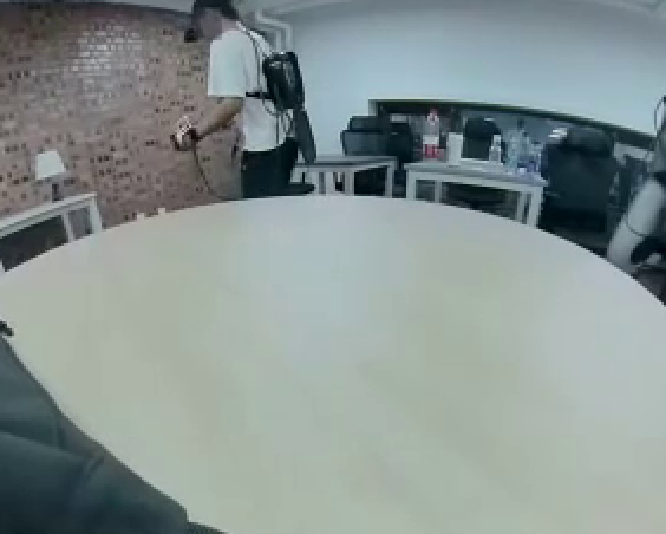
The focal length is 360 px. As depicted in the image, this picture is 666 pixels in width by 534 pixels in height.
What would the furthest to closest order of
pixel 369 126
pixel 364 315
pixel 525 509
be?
pixel 369 126, pixel 364 315, pixel 525 509

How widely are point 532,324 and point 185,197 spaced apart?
13.081ft

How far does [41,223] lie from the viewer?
239.5 centimetres

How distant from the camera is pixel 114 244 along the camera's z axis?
24.26 inches

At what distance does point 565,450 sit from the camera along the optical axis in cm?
14.1

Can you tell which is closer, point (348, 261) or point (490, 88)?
point (348, 261)

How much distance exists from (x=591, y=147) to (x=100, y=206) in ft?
12.416

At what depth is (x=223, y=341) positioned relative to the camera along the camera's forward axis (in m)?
0.264

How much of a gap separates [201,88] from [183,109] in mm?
347

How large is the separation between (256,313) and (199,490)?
185 millimetres

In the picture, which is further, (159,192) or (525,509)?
(159,192)

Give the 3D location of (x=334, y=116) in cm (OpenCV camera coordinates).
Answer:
(1.2, -179.9, 443.6)

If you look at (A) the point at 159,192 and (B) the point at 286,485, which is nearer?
(B) the point at 286,485

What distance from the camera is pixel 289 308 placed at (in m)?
0.312

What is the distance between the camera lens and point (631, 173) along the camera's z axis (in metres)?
3.362

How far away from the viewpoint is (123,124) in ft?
9.979

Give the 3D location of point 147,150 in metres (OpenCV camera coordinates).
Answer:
(-1.692, -1.177, 3.298)

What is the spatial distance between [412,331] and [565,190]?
8.776 feet

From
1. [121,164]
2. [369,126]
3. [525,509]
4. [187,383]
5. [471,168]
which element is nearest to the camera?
[525,509]

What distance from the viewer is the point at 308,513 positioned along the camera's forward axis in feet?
0.387

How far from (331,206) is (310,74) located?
166.67 inches

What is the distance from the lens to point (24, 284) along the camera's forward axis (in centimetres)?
47.5

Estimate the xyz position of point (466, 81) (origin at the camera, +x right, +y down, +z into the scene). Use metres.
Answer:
(1.347, -2.015, 3.744)
